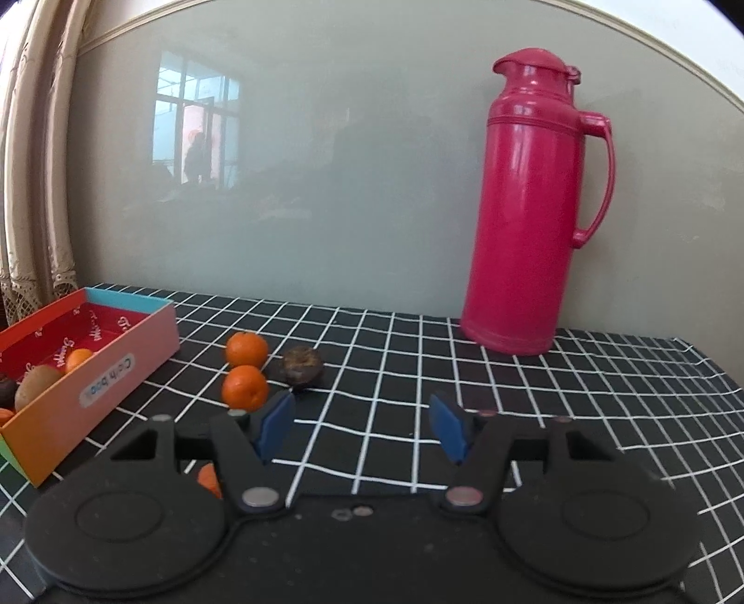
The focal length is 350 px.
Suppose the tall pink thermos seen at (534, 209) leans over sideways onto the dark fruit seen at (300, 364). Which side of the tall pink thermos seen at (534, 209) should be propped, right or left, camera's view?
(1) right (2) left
(2)
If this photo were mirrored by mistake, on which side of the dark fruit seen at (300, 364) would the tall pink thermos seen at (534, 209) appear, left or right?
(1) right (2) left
(2)
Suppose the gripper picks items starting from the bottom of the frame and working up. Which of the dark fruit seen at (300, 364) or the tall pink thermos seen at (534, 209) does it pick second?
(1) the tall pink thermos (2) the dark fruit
(1)
